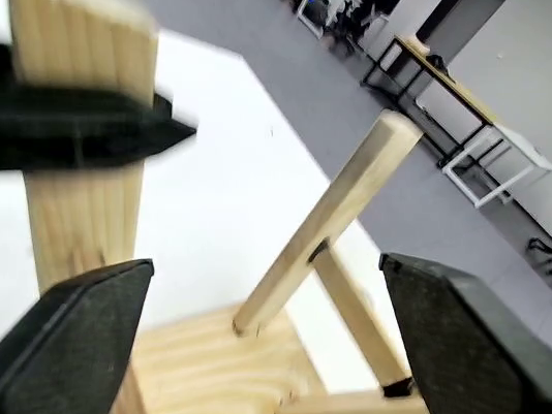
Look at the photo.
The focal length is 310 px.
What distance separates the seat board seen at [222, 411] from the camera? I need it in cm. About 24.0 cm.
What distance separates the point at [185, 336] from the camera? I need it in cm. About 26.9 cm.
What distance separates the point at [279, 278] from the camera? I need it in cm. About 24.8 cm.
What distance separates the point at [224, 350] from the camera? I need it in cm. About 27.5 cm.
